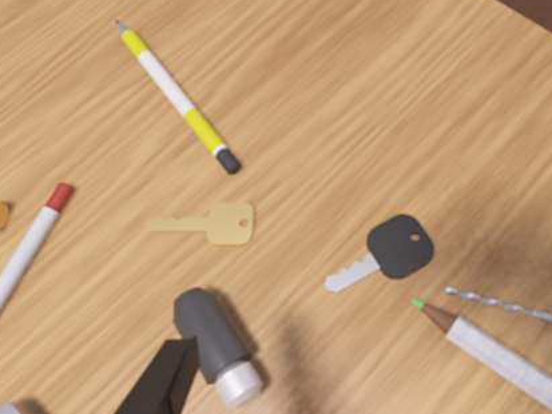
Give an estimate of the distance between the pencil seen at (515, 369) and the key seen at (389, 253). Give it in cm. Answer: About 6.8 cm.
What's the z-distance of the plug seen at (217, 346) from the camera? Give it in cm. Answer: It's about 20.4 cm away.
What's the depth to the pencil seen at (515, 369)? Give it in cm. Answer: Around 19.2 cm.
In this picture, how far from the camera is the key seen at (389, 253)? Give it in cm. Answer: Around 22.5 cm.
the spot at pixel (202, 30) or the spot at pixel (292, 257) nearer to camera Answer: That would be the spot at pixel (292, 257).
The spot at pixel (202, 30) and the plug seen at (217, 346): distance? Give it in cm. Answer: Somewhere around 17.9 cm.
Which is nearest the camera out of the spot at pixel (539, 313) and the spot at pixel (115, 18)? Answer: The spot at pixel (539, 313), by the look of it.
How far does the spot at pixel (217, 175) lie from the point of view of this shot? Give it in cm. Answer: It's 25.8 cm away.
